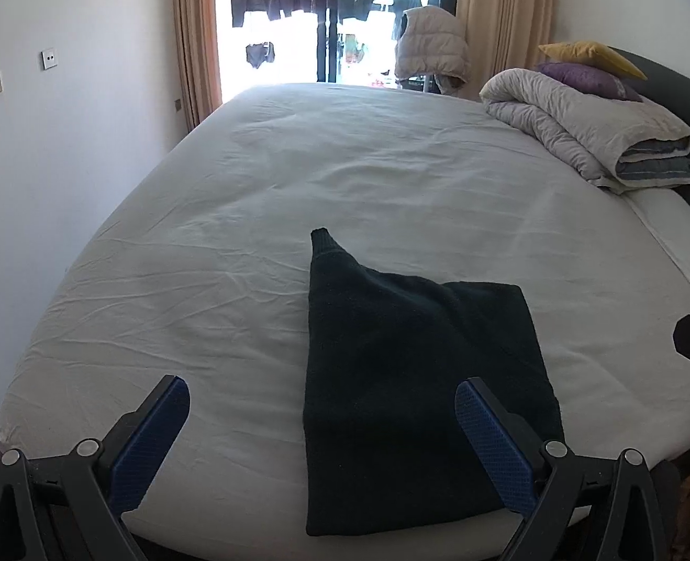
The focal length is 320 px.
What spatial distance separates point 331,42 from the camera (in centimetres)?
179.0

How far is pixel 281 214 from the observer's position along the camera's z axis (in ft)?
1.66

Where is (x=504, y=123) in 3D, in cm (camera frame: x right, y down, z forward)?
(68.0, -65.8, 111.9)

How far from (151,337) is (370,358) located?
0.25 m

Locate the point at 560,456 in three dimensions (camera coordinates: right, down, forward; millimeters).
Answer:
(60, 47, 63)

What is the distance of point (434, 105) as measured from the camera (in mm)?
1140

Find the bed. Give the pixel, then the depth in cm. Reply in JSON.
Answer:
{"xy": [385, 168], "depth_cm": 64.1}

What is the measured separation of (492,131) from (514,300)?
0.90 meters

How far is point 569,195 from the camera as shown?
2.287 feet

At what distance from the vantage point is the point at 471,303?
34.3 cm

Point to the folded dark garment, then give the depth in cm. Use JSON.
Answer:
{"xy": [416, 388], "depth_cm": 27.6}

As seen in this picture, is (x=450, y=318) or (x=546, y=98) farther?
(x=546, y=98)

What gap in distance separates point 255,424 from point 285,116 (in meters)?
0.88

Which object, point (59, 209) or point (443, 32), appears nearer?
point (59, 209)

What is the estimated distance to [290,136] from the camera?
0.74m

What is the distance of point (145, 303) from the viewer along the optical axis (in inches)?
13.96

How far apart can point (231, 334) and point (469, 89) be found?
2282mm

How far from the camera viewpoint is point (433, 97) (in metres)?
1.26

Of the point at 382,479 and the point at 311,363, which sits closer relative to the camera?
the point at 382,479
